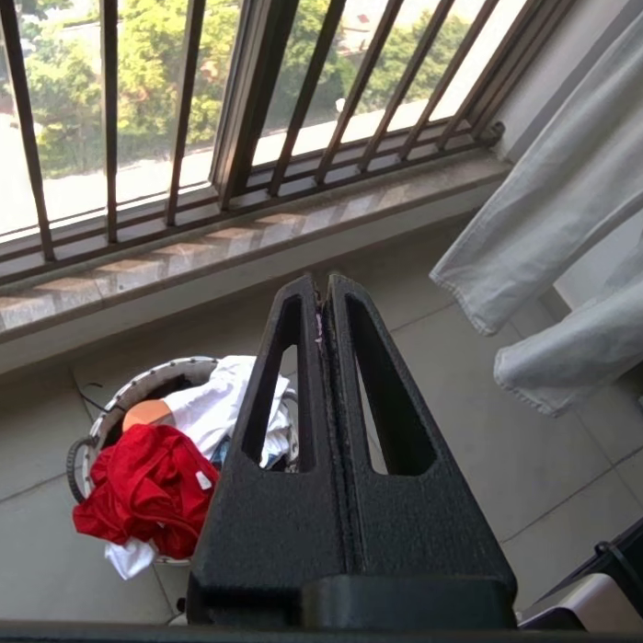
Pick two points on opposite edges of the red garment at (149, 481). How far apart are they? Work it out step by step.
True span ≈ 18.5 cm
Endpoints: (132, 536), (167, 425)
Span in the image = √((167 − 132)² + (536 − 425)²) = 116 px
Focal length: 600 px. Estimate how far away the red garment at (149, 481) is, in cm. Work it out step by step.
Distance = focal length × true span / span in the image = 600 × 18.5 / 116 = 95.7 cm
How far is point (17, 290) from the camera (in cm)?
120.2
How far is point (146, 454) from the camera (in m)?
0.993
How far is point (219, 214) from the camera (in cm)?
137.5
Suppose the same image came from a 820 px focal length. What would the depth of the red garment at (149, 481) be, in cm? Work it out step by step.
Distance = focal length × true span / span in the image = 820 × 18.5 / 116 = 130.8 cm
